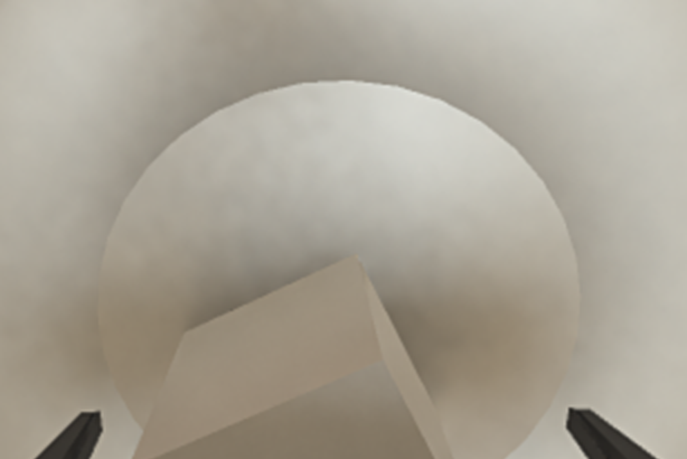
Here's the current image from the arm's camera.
From where the fingers are now, what move reaches the plate at (392, 133)? Give all three directions. Reply in plain English.
The three-part move needed to put the fingertips on the plate at (392, 133) is 0.6 inches right, 2.3 inches up and 1.3 inches forward.

From where the fingers are now, what move reaches point (408, 240)? Give all three directions. Reply in plain English.
The three-part move needed to put the fingertips on point (408, 240) is 0.8 inches right, 1.2 inches up and 1.2 inches forward.

From where the fingers are now, what move reaches point (562, 233)? Give all three directions. Reply in plain English.
The three-part move needed to put the fingertips on point (562, 233) is 2.3 inches right, 1.3 inches up and 1.2 inches forward.

